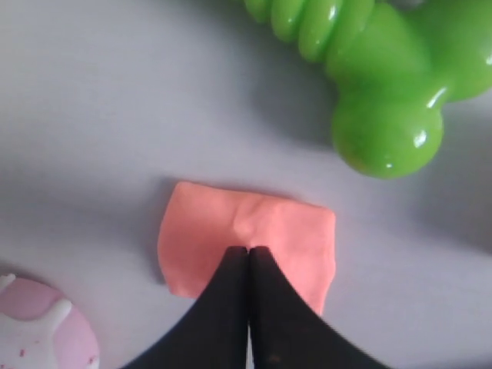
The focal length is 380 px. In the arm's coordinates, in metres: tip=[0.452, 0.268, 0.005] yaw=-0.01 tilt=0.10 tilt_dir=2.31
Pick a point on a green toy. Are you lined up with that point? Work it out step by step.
Green toy: at (370, 78)
Spot straight below the gripper: (252, 240)
Offset right in the image ≈ 0.031 m
Offset up in the image ≈ 0.062 m
Image right, in the arm's axes = (cos(yaw), sin(yaw)) = (cos(-0.01), sin(-0.01)) = (1.000, -0.010)
Image up, in the arm's axes = (-sin(yaw), cos(yaw)) = (0.010, 1.000)
Move = offset right * image right + offset up * image up = 0.031 * (1.000, -0.010) + 0.062 * (0.010, 1.000) = (0.032, 0.062) m
Goal = tip + move = (0.452, 0.268) + (0.032, 0.062) = (0.484, 0.330) m
Distance to move = sqrt(0.032^2 + 0.062^2) = 0.070 m
Lined up (within 0.02 m)? 0.070 >= 0.02, so no
